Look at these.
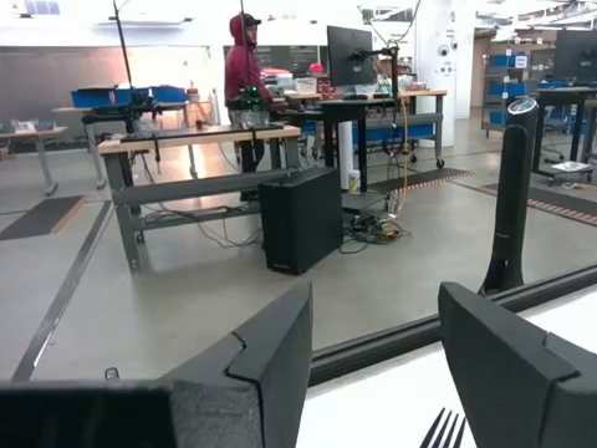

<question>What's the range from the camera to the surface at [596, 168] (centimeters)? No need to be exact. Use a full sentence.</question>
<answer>The z-distance from the camera to the surface at [596, 168] is 392 centimeters.</answer>
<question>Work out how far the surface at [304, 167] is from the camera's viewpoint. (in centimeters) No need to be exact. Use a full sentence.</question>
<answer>The surface at [304, 167] sits 291 centimeters from the camera.</answer>
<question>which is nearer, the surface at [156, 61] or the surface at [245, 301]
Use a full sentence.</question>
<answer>Of the surface at [156, 61] and the surface at [245, 301], the camera is closer to the surface at [245, 301].</answer>
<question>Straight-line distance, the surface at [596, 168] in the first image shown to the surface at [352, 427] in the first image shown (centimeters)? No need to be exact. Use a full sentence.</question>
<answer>Between the surface at [596, 168] in the first image shown and the surface at [352, 427] in the first image shown, the distance is 481 centimeters.</answer>
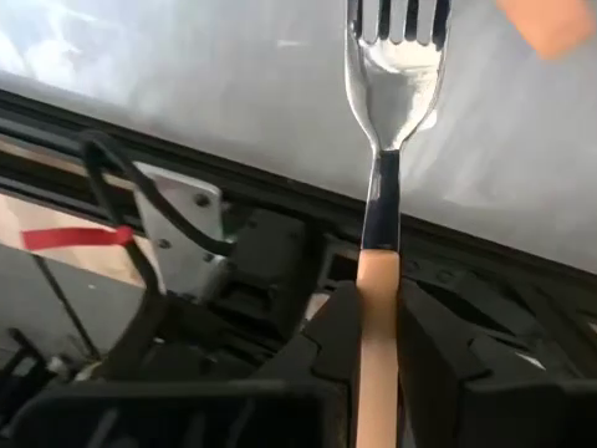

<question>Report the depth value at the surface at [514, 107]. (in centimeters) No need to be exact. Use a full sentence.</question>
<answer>The camera sees the surface at [514, 107] at a depth of 16 centimeters.</answer>
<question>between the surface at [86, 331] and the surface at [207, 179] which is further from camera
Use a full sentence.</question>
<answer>When the surface at [86, 331] and the surface at [207, 179] are compared by camera distance, the farther is the surface at [86, 331].</answer>
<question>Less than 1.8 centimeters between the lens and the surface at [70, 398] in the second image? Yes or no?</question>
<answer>no</answer>
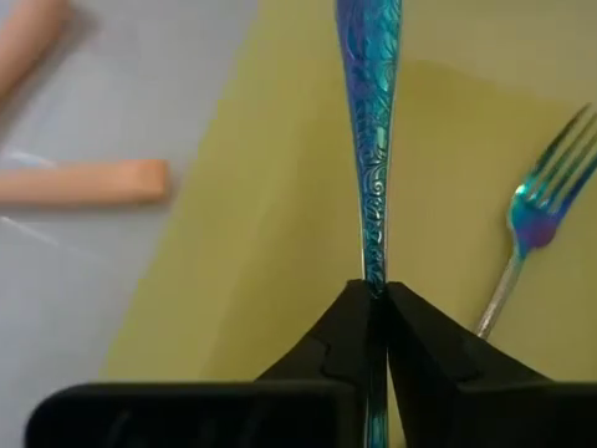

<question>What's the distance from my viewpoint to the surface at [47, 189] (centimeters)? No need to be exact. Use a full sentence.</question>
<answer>Relative to the camera, the surface at [47, 189] sits at a depth of 18 centimeters.</answer>
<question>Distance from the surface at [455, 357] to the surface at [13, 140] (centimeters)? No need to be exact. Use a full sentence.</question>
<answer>The distance from the surface at [13, 140] to the surface at [455, 357] is 22 centimeters.</answer>
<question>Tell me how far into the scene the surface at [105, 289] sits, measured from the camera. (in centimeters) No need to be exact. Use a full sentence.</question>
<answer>From the look of it, the surface at [105, 289] is 18 centimeters from the camera.</answer>
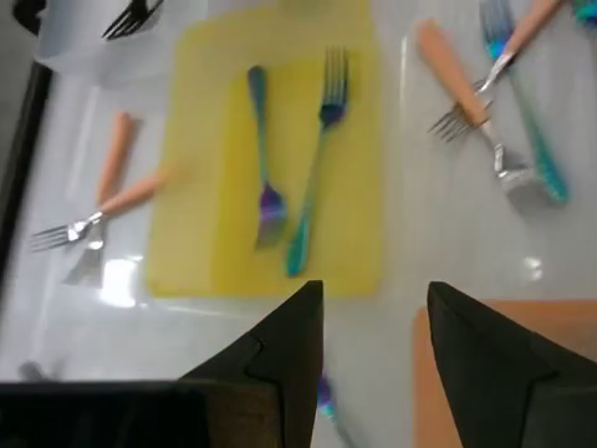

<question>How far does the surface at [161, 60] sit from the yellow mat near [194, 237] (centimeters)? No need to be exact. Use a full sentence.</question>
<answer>The direct distance between the yellow mat near [194, 237] and the surface at [161, 60] works out to 22 centimeters.</answer>
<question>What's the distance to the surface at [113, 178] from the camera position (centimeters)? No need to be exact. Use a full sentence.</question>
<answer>The surface at [113, 178] appears at a camera distance of 47 centimeters.</answer>
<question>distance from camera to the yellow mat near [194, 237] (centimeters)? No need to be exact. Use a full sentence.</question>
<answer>The distance from the camera to the yellow mat near [194, 237] is 40 centimeters.</answer>
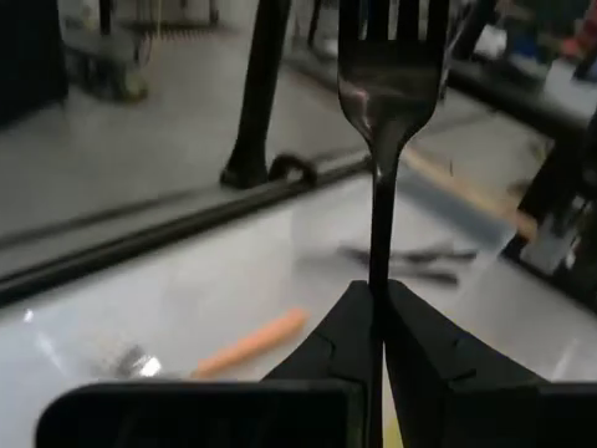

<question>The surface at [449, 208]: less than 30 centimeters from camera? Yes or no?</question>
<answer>no</answer>
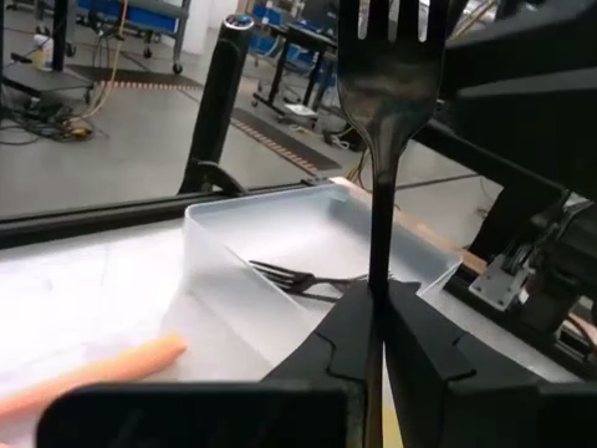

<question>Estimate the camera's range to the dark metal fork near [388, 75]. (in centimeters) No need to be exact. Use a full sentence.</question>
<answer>Relative to the camera, the dark metal fork near [388, 75] sits at a depth of 9 centimeters.</answer>
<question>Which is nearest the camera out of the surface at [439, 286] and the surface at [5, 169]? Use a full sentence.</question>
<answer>Of the two, the surface at [439, 286] and the surface at [5, 169], the one nearest the camera is the surface at [439, 286].</answer>
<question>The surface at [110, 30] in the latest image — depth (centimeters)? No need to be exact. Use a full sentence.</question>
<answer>The distance between the lens and the surface at [110, 30] in the latest image is 330 centimeters.</answer>
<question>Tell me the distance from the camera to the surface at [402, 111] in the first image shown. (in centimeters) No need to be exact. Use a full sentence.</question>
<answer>From the lens, the surface at [402, 111] in the first image shown is about 342 centimeters away.</answer>
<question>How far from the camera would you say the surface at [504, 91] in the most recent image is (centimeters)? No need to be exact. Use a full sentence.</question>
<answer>In camera coordinates, the surface at [504, 91] in the most recent image has a depth of 9 centimeters.</answer>
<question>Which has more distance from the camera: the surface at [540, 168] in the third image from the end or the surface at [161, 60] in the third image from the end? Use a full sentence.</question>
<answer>Between the surface at [161, 60] in the third image from the end and the surface at [540, 168] in the third image from the end, the greater distance from the camera belongs to the surface at [161, 60] in the third image from the end.</answer>
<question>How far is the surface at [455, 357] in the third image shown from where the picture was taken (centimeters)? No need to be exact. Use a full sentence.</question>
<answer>Measured from the camera, the surface at [455, 357] in the third image shown is 6 centimeters away.</answer>
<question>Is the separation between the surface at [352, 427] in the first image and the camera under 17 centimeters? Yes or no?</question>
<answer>no</answer>
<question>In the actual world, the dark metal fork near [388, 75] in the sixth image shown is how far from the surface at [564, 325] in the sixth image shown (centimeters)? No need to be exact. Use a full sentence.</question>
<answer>The real-world distance between the dark metal fork near [388, 75] in the sixth image shown and the surface at [564, 325] in the sixth image shown is approximately 51 centimeters.</answer>
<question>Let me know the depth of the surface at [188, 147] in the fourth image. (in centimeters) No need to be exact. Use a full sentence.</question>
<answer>The range from the camera to the surface at [188, 147] in the fourth image is 44 centimeters.</answer>
